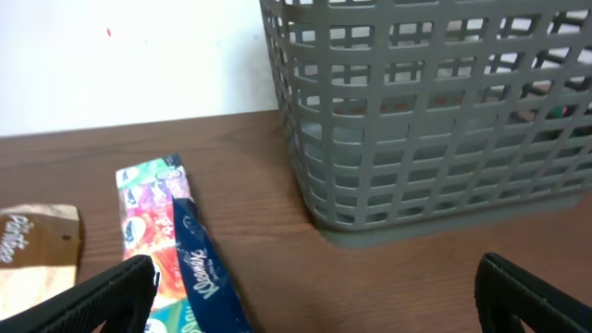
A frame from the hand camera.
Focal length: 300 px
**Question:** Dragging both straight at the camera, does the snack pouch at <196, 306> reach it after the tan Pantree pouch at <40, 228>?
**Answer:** No.

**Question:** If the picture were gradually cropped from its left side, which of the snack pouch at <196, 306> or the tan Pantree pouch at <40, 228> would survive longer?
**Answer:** The snack pouch.

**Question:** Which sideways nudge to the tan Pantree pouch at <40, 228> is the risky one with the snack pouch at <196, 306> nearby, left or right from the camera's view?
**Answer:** Right.

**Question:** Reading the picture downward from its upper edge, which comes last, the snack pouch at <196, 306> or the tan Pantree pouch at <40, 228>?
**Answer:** The snack pouch.

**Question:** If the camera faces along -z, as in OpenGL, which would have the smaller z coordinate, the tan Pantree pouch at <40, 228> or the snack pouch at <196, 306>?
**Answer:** The tan Pantree pouch.

